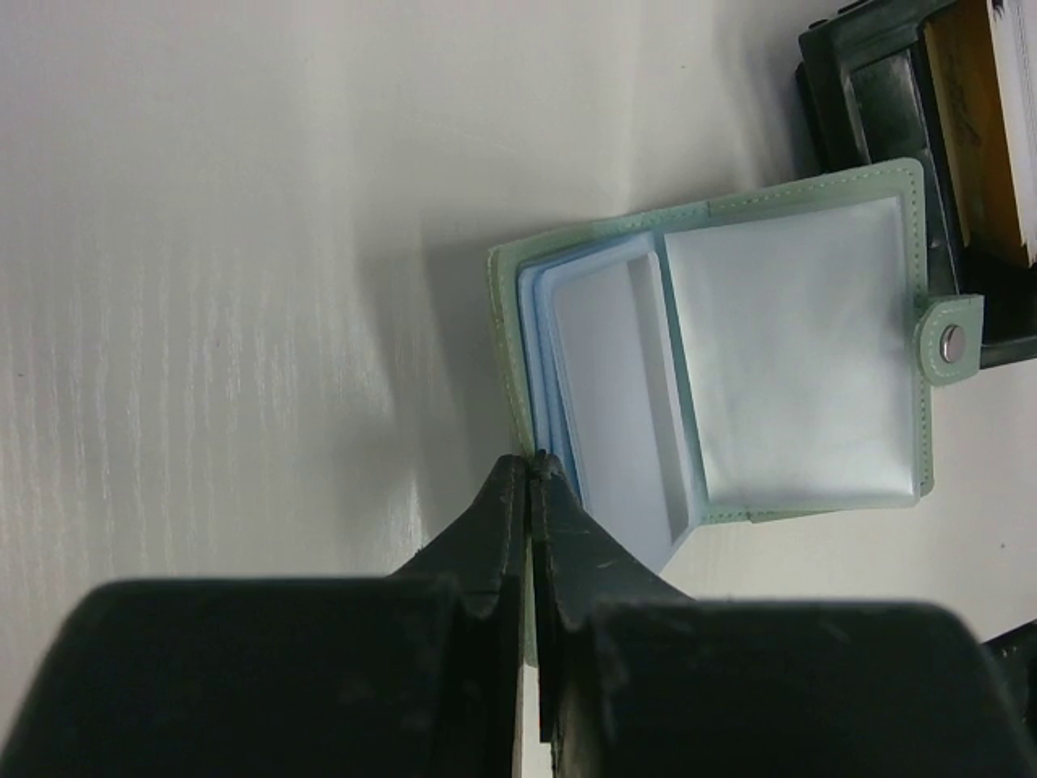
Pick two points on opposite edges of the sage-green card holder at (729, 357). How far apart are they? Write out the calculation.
True size ≈ 9.4 cm
Edge pixels: (713, 200), (779, 517)
Apparent size = √((779 − 713)² + (517 − 200)²) = 324 px
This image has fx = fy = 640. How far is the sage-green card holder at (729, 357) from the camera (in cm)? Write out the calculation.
Depth = focal length × true size / apparent size = 640 × 9.4 / 324 = 18.6 cm
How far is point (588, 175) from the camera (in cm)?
18.2
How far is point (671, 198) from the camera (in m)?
0.198
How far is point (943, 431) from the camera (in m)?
0.290
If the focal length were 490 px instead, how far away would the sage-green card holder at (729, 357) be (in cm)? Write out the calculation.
Depth = focal length × true size / apparent size = 490 × 9.4 / 324 = 14.2 cm
